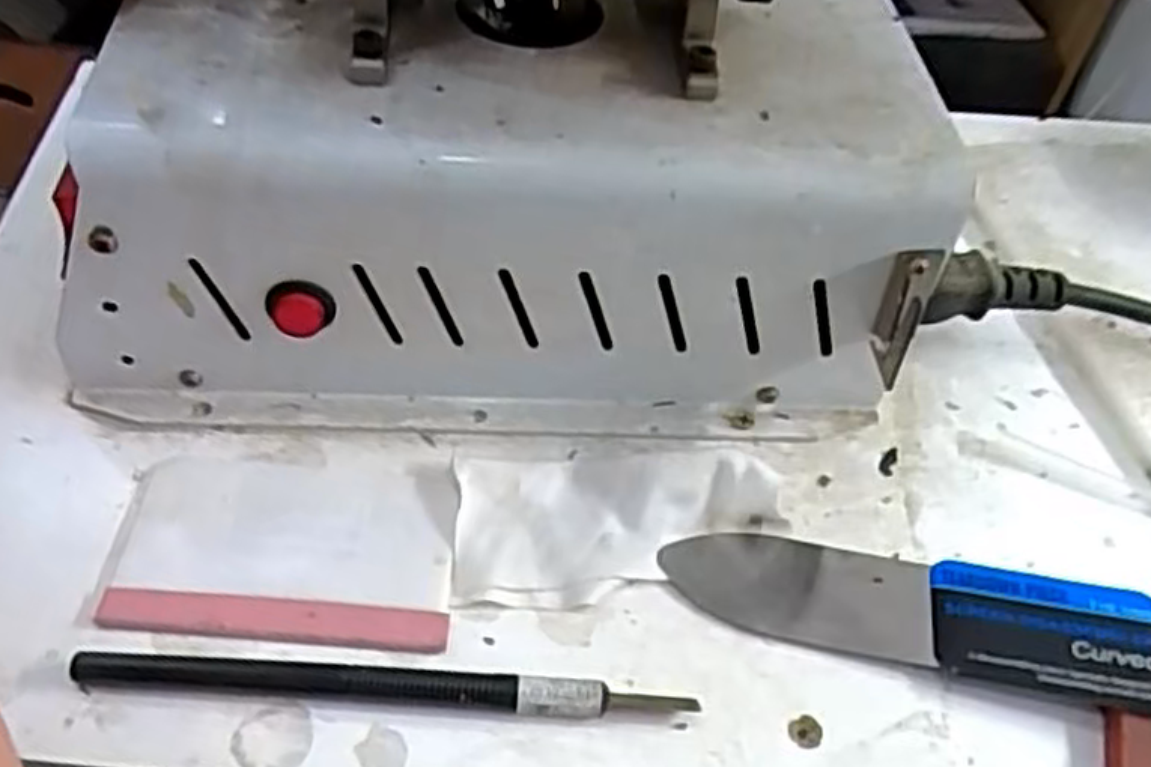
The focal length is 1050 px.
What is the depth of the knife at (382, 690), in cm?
23.5
